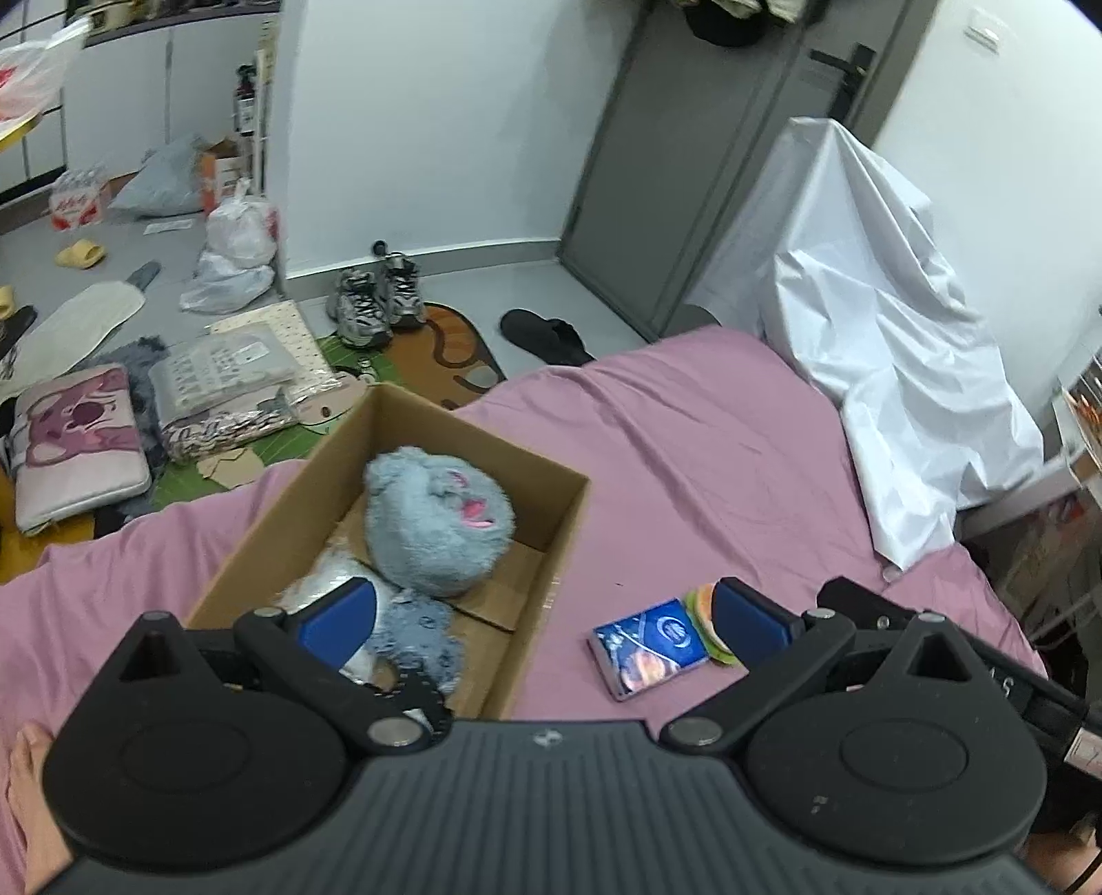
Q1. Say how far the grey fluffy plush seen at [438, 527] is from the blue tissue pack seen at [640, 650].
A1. 14.8 centimeters

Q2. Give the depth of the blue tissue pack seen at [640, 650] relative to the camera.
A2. 30.3 centimeters

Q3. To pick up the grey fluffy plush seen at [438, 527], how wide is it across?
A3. 8.7 centimeters

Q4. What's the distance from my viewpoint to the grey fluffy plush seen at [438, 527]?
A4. 27.0 centimeters

